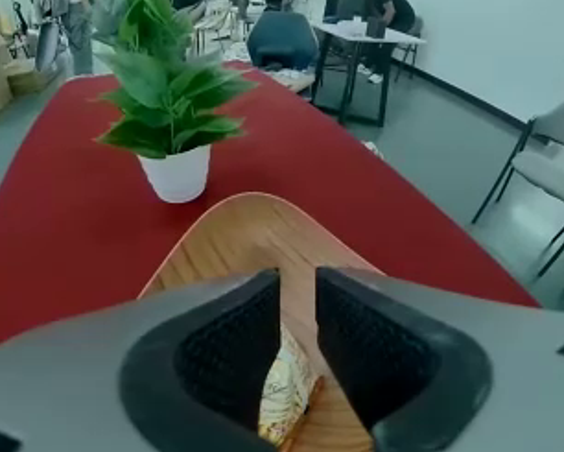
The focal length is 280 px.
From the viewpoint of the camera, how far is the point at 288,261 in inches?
12.24

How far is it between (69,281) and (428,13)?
4154mm

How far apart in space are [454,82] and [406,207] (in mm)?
3513

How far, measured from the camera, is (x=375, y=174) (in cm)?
48.5

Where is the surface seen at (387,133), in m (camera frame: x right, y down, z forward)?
(0.876, -0.721, 2.097)

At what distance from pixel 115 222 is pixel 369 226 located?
36.1 cm

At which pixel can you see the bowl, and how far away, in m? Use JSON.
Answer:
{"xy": [235, 235], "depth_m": 0.298}

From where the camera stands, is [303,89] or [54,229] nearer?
[54,229]

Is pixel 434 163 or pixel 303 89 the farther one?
pixel 434 163

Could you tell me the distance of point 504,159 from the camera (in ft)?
6.459

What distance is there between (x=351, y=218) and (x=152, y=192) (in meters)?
0.304

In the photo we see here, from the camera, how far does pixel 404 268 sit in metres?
0.359

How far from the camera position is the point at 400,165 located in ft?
5.992

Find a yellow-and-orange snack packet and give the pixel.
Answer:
[288,393]

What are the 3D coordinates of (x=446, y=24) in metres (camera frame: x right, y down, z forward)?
(2.089, -2.347, 2.495)

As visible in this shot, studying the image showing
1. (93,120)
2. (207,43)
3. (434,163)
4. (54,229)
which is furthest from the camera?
(207,43)

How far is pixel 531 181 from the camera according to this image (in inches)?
41.72

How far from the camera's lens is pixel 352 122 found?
2.156 metres

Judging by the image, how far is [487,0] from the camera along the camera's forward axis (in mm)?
1952
